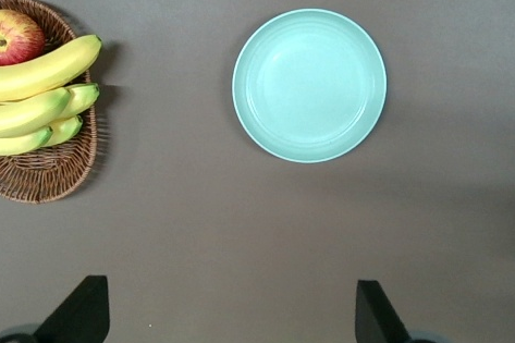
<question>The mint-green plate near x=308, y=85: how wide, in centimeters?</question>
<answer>20.3 cm</answer>
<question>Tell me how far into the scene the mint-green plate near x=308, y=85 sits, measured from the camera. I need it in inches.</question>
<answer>22.4 in</answer>
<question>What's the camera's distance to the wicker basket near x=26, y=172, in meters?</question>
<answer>0.606 m</answer>
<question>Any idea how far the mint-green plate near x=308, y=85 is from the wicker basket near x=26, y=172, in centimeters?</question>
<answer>42.2 cm</answer>
